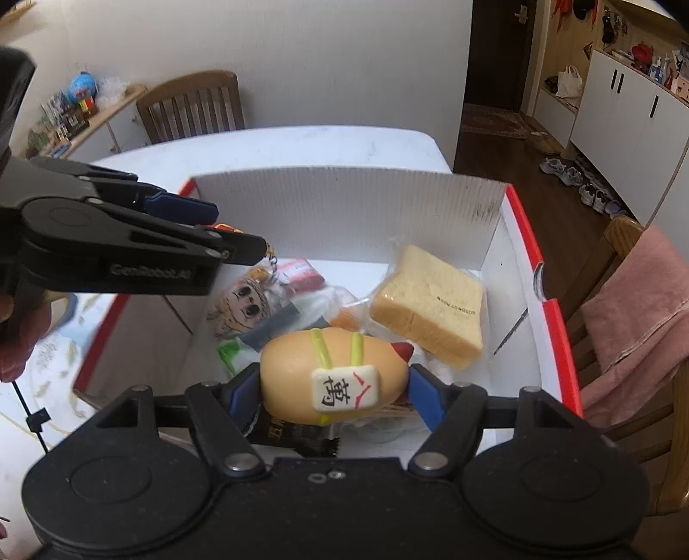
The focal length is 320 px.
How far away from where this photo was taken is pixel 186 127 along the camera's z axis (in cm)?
104.3

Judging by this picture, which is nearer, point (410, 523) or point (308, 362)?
point (410, 523)

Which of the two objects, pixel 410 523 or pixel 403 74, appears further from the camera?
pixel 403 74

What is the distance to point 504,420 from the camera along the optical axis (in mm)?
82

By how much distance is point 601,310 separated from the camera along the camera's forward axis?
37.3 cm

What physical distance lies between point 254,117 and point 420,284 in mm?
1165

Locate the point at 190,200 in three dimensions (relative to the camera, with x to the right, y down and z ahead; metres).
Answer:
(-0.095, -0.060, 0.184)

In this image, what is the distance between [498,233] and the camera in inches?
9.54

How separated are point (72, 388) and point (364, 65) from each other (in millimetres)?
1194

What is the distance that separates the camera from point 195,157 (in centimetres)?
48.0

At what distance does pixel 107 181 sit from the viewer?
0.441 ft

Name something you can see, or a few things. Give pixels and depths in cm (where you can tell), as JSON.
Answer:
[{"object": "wrapped bread slice", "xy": [427, 306], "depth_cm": 19.6}, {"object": "pink towel", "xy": [638, 319]}, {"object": "white tile", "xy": [334, 380], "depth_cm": 11.8}, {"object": "cartoon-face plush", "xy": [242, 306], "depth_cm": 24.6}, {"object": "box", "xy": [345, 216], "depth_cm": 26.7}, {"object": "blue patterned mat", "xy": [48, 358]}]

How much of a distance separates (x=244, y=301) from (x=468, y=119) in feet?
8.20

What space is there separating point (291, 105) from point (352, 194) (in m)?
1.03

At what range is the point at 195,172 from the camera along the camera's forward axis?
17.57 inches

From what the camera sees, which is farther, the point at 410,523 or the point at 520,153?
the point at 520,153

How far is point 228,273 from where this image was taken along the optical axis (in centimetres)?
30.8

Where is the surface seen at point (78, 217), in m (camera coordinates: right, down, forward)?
(-0.092, -0.027, 0.083)
